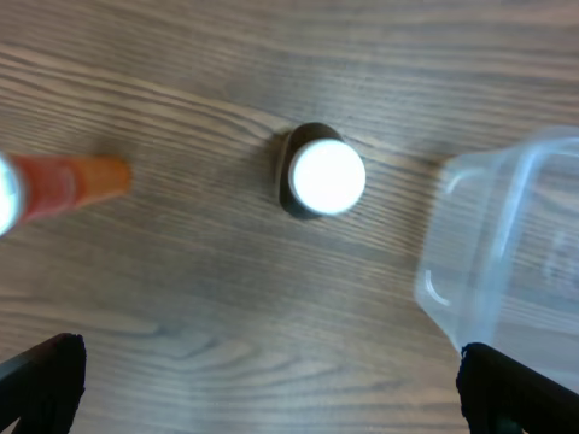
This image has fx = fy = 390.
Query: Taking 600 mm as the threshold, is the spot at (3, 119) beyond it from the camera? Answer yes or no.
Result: no
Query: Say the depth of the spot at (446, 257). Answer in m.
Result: 0.284 m
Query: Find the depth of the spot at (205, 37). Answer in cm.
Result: 25.1 cm
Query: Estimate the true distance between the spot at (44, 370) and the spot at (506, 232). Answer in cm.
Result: 29.2 cm
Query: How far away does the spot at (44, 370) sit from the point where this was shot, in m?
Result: 0.076 m
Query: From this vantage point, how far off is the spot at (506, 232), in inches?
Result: 11.2 in
